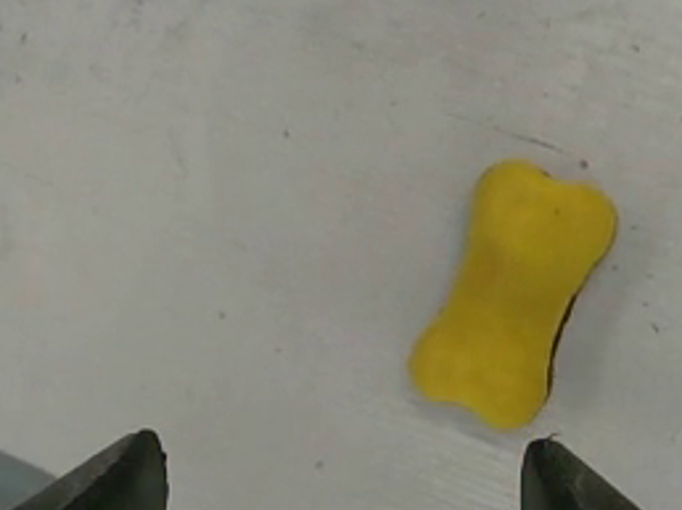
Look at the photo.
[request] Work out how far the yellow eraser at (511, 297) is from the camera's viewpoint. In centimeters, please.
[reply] 28.8 cm
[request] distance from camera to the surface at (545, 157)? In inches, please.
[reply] 11.9 in
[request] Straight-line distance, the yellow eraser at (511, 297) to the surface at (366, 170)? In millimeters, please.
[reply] 62 mm
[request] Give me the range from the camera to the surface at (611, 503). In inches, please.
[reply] 4.4 in
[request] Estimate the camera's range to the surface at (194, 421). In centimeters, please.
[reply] 33.6 cm
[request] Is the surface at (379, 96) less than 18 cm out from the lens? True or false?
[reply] false
